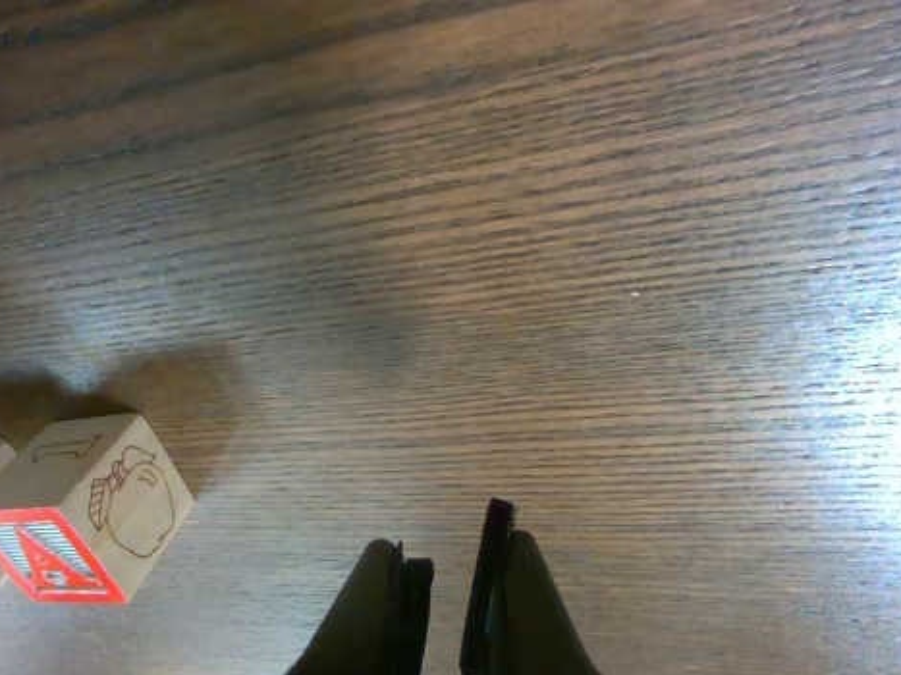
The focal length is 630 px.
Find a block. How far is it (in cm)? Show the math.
Location: (74, 517)
Edges: (15, 582), (159, 445)
Span in pixels = √((159 − 15)² + (582 − 445)²) = 199 px
Actual span ≈ 4.3 cm
Distance = focal length × actual span / span in pixels = 630 × 4.3 / 199 = 13.6 cm
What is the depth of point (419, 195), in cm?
10.3
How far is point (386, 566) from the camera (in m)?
0.079
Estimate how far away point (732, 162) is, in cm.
8.9
